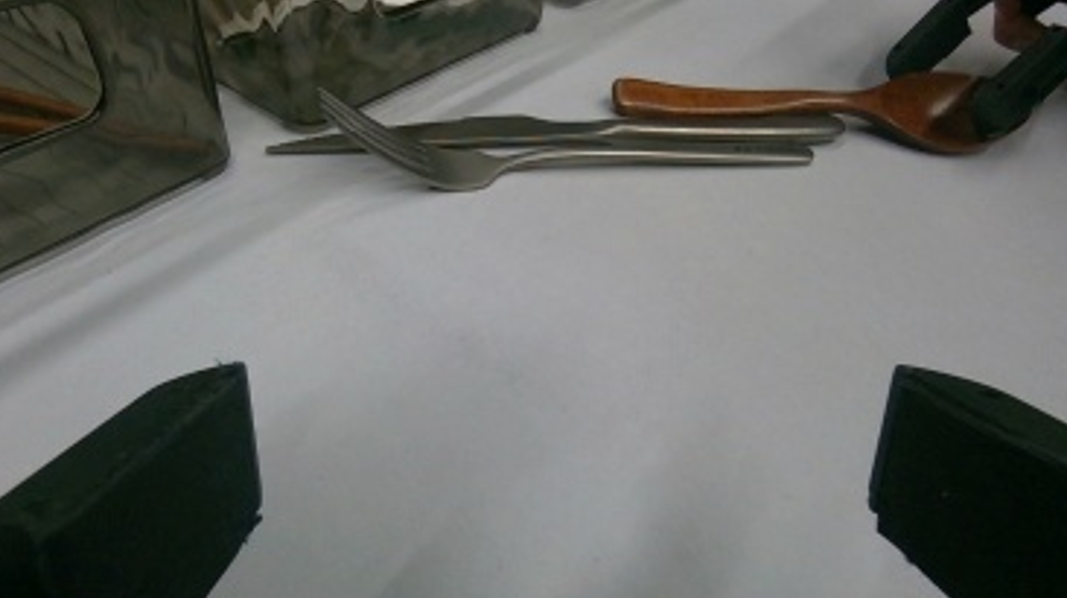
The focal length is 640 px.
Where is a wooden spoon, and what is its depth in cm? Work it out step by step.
Pixel: (916, 103)
Edges: (619, 113), (969, 113)
Apparent size = 969 - 619 = 350 px
True size ≈ 15.0 cm
Depth = focal length · true size / apparent size = 640 · 15.0 / 350 = 27.4 cm
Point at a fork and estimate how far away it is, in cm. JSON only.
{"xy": [459, 170], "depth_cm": 21.6}
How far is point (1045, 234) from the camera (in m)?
0.242
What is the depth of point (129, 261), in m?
0.174
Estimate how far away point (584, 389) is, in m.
0.166
